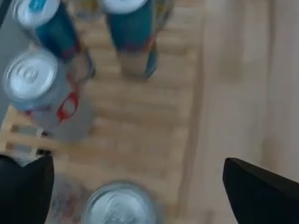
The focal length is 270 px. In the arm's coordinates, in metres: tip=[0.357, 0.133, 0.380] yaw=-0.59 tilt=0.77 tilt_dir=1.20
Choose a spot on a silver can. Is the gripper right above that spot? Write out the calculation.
Silver can: at (121, 222)
Where the gripper would land: (171, 216)
Error right in the image ≈ -0.031 m
Error up in the image ≈ -0.013 m
Image right, in the arm's axes = (cos(yaw), sin(yaw)) = (cos(-0.59), sin(-0.59)) = (0.831, -0.556)
Image up, in the arm's axes = (-sin(yaw), cos(yaw)) = (0.556, 0.831)
Move = error right · image right + error up · image up = -0.031 · (0.831, -0.556) + (-0.013) · (0.556, 0.831) = (-0.033, 0.006) m
New position = tip + move = (0.357, 0.133) + (-0.033, 0.006) = (0.324, 0.139) m
Distance to move = √((-0.033)² + 0.006²) = 0.034 m
Lined up (within 0.02 m)? 0.034 ≥ 0.02, so no
